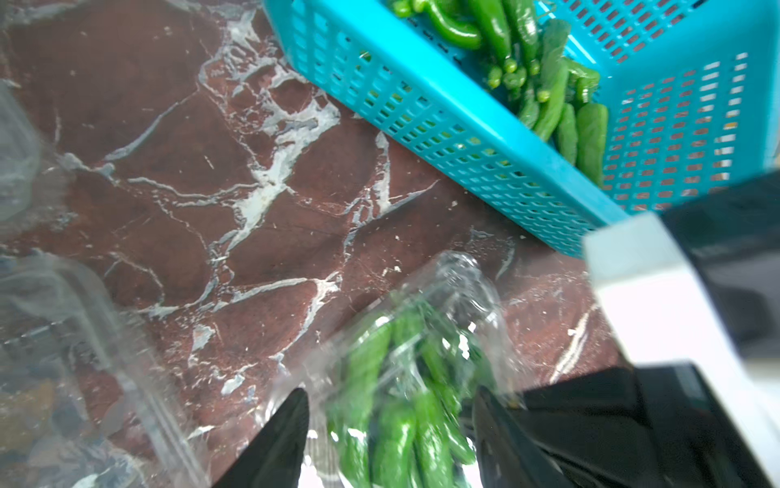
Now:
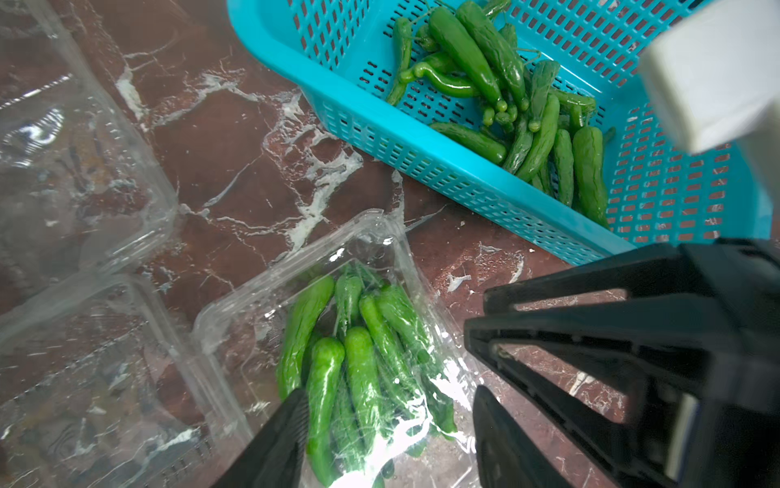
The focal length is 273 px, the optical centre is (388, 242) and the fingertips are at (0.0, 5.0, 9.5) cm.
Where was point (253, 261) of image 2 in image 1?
[186, 242]
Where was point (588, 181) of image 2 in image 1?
[590, 164]
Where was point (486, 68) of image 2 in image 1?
[499, 12]
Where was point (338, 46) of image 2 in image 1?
out of view
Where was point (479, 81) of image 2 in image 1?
[488, 29]
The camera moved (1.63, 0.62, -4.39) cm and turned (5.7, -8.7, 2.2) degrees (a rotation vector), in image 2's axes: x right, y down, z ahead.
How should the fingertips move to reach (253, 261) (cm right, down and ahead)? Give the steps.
Match in image 1: (186, 242)
Lens distortion: small, but non-square pixels can throw off triangulation
Estimated depth: about 21.4 cm
Right of the camera = (x - centre x) * depth / focal length = (253 - 388) * 21.4 / 273 = -10.6 cm
Down from the camera = (y - centre y) * depth / focal length = (261 - 242) * 21.4 / 273 = 1.5 cm
From the fingertips = (right, down, depth) - fingertips = (-10.6, 1.5, 21.4) - (0.0, 5.0, 9.5) = (-10.6, -3.5, 11.9) cm
Between the fingers? no
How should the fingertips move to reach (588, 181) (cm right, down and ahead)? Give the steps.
Match in image 1: (590, 164)
Lens distortion: small
Without the rotation = (590, 164) rotated by (-5.7, 8.7, -2.2) degrees = (653, 175)
Parallax in x = 653 - 588 = 65 px
Pixels from centre = 653 - 388 = 265 px
Depth = (focal length * move right - pixels from centre * move ahead) / parallax = (273 * 1.63 - 265 * (-4.39)) / 65 = (444.99 - (-1163.35)) / 65 = 1608.34 / 65 = 24.7 cm
Right of the camera: about 18.1 cm
Down from the camera: about -5.2 cm
From the fingertips = (right, down, depth) - fingertips = (18.1, -5.2, 24.7) - (0.0, 5.0, 9.5) = (18.1, -10.2, 15.2) cm
Between the fingers? no
